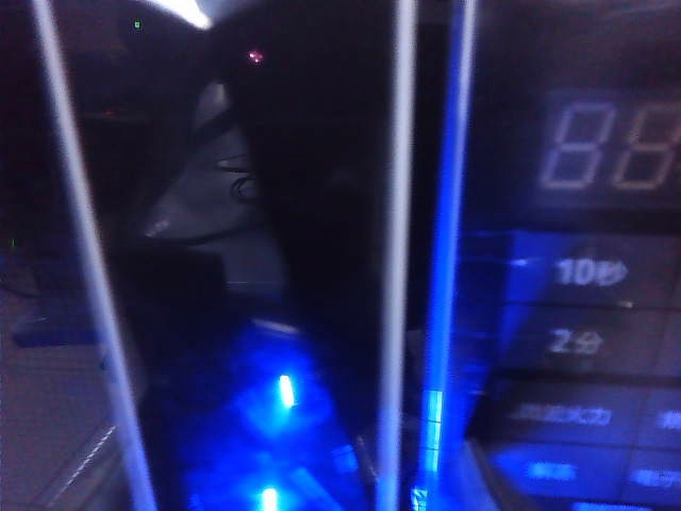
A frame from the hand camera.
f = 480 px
Looking through the camera, the spot at pixel (130, 484) is about 0.093 m away.
The spot at pixel (92, 489) lies at roughly 0.080 m from the camera.
The distance separating the spot at pixel (130, 484) and the spot at pixel (92, 489) is roughly 0.014 m.
